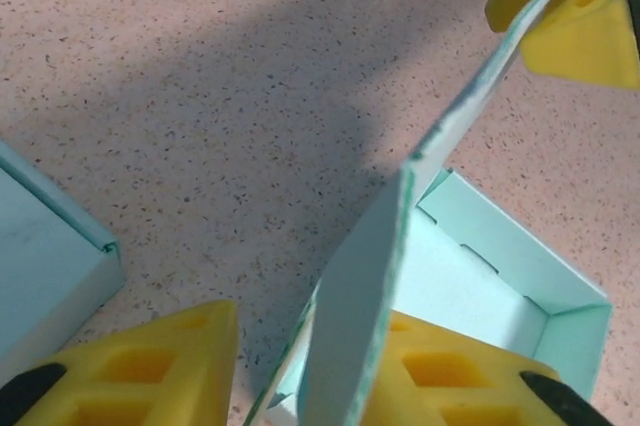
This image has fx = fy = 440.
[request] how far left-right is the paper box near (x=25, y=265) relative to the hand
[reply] left 99 mm
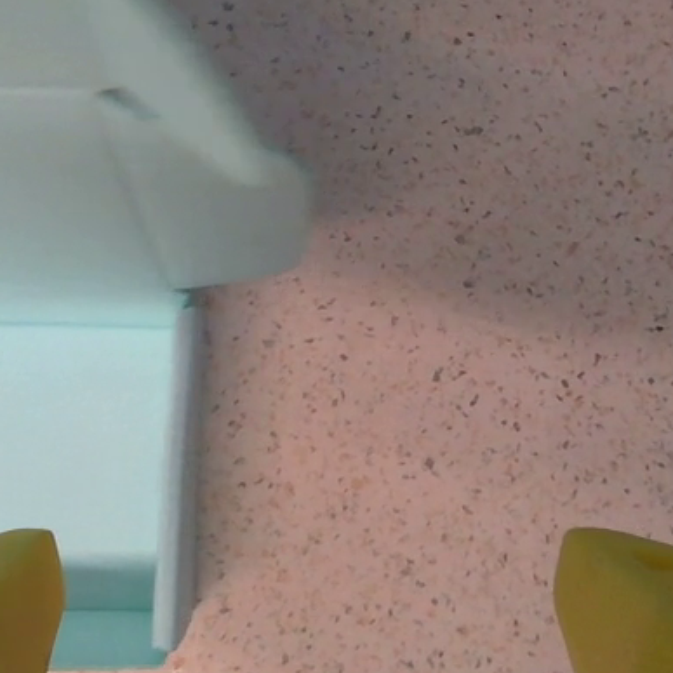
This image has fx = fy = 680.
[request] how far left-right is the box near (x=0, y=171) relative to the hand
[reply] left 61 mm
